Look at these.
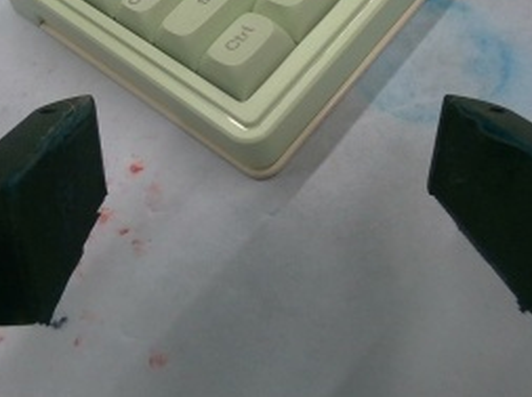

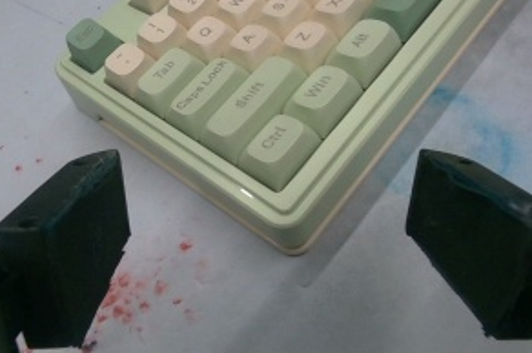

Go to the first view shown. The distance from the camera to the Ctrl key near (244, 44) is 12 centimetres.
